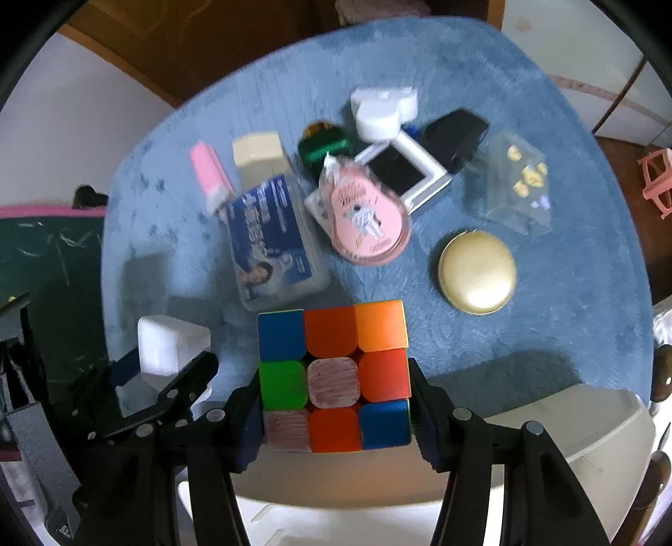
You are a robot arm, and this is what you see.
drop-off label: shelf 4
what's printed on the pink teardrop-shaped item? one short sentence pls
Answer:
It has a small white cartoon figure on it.
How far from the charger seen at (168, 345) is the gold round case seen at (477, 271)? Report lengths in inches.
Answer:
8.2
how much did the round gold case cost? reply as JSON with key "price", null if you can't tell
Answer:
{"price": null}
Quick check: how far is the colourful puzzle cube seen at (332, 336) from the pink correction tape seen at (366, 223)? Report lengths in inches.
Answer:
3.1
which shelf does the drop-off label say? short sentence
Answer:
The label says shelf 4.
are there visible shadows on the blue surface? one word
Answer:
Yes
